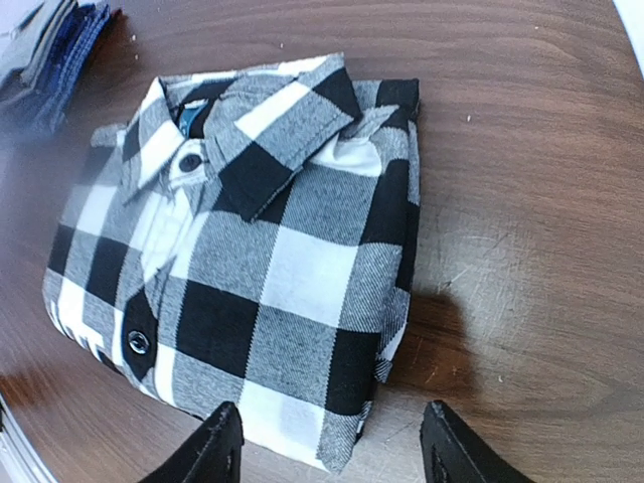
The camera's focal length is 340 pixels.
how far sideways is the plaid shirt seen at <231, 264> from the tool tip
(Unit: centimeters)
left: 4.4 cm
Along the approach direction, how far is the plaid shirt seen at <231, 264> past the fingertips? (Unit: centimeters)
6.9 cm
